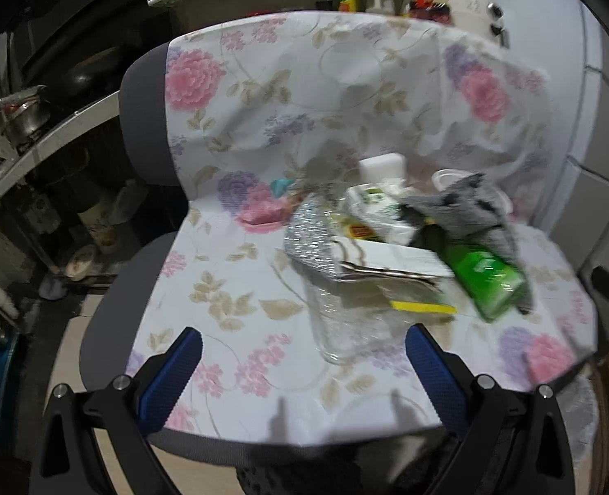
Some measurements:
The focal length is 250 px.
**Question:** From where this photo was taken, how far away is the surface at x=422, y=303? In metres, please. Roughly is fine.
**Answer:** About 0.23 metres from the camera.

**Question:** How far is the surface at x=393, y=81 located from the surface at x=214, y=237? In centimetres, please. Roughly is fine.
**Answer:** About 38 centimetres apart.

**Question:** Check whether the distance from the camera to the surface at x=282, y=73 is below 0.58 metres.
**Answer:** yes

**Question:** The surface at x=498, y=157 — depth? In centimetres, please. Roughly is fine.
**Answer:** It's about 35 centimetres away.

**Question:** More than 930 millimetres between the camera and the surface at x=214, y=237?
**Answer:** no

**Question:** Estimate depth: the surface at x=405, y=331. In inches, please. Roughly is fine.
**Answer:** Looks like 10 inches.

